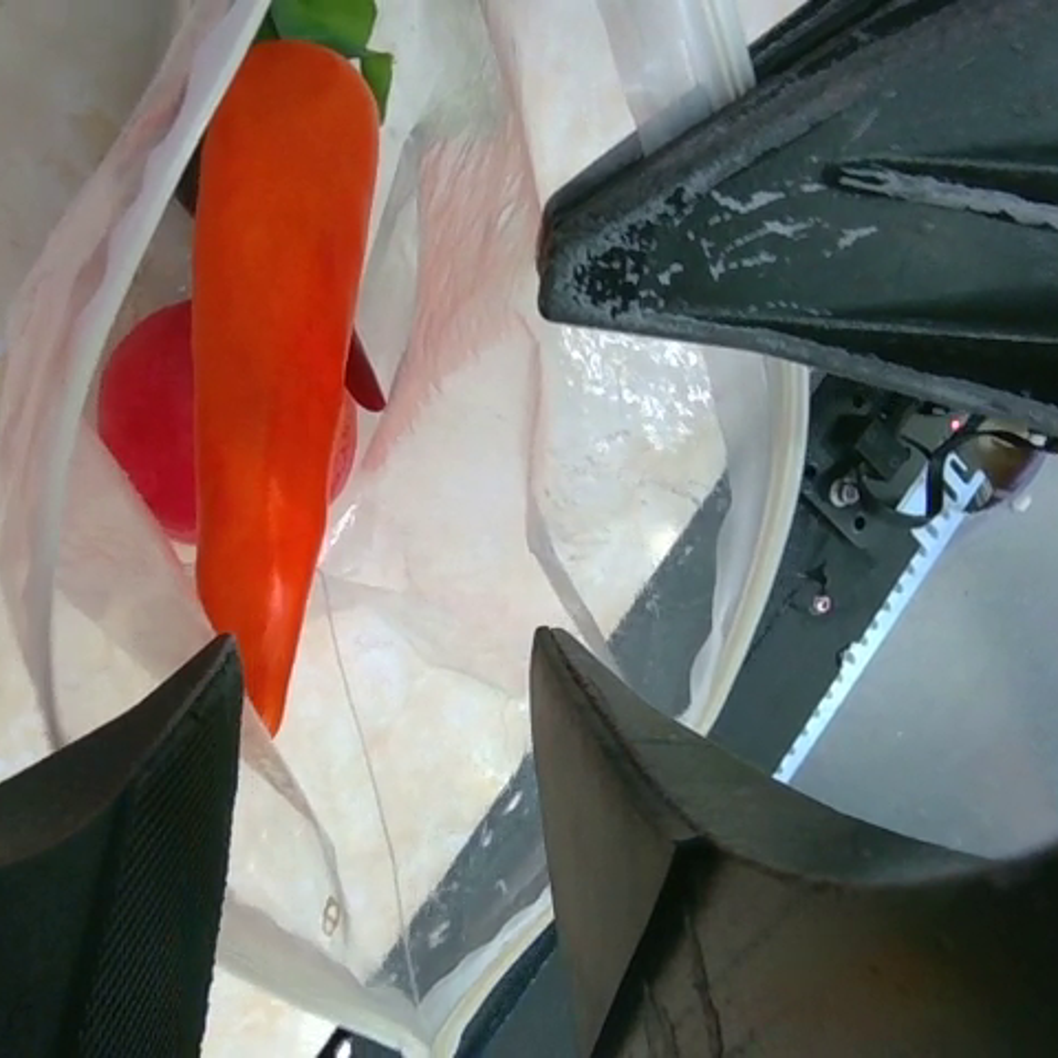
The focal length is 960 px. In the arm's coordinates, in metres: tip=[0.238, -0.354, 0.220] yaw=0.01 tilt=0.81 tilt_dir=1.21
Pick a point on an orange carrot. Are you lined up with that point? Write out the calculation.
Orange carrot: pixel (281, 331)
Where the gripper would land if it went straight down: (294, 585)
Gap right in the image ≈ 0.002 m
Gap up in the image ≈ 0.054 m
Image right, in the arm's axes = (cos(yaw), sin(yaw)) = (cos(0.01), sin(0.01)) = (1.000, 0.010)
Image up, in the arm's axes = (-sin(yaw), cos(yaw)) = (-0.010, 1.000)
Move = gap right * image right + gap up * image up = 0.002 * (1.000, 0.010) + 0.054 * (-0.010, 1.000) = (0.001, 0.054) m
New position = tip + move = (0.238, -0.354) + (0.001, 0.054) = (0.239, -0.300) m
Distance to move = sqrt(0.001^2 + 0.054^2) = 0.054 m
Lined up (within 0.02 m)? 0.054 >= 0.02, so no
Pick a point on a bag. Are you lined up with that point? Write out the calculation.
Bag: pixel (479, 508)
Where the gripper would land if it went straight down: (294, 585)
Gap right in the image ≈ 0.114 m
Gap up in the image ≈ -0.002 m
Image right, in the arm's axes = (cos(yaw), sin(yaw)) = (cos(0.01), sin(0.01)) = (1.000, 0.010)
Image up, in the arm's axes = (-sin(yaw), cos(yaw)) = (-0.010, 1.000)
Move = gap right * image right + gap up * image up = 0.114 * (1.000, 0.010) + (-0.002) * (-0.010, 1.000) = (0.114, -0.001) m
New position = tip + move = (0.238, -0.354) + (0.114, -0.001) = (0.352, -0.355) m
Distance to move = sqrt(0.114^2 + (-0.001)^2) = 0.114 m
Lined up (within 0.02 m)? 0.114 >= 0.02, so no
